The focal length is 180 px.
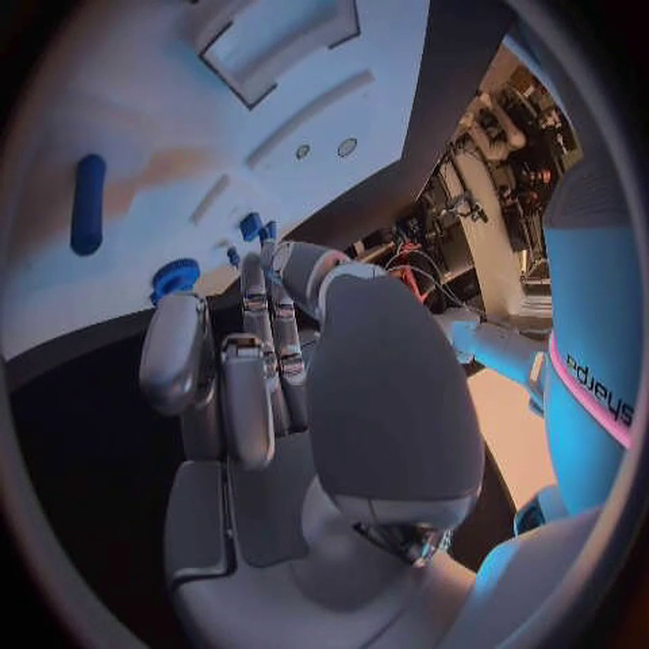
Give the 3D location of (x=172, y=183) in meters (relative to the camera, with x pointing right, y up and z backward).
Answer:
(-0.106, 0.080, -0.089)

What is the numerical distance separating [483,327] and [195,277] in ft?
2.102

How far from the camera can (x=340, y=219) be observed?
368 mm

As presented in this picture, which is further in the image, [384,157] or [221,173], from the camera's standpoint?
[384,157]

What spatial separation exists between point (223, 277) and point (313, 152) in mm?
244

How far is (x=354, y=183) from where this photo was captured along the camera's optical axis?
0.243 m

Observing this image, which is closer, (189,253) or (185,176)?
(185,176)

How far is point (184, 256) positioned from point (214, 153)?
0.393 feet

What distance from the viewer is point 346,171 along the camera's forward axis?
19.9 centimetres

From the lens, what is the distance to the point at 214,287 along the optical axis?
0.316 m

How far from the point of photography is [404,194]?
39.3 centimetres

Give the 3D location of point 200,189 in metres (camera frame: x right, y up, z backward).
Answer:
(-0.097, 0.086, -0.113)

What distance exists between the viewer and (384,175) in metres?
0.258

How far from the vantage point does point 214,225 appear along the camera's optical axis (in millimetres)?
161

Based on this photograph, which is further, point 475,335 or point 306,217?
point 475,335

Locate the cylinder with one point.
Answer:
(88, 203)

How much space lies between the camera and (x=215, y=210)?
144 mm

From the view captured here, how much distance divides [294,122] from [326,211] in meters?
0.198
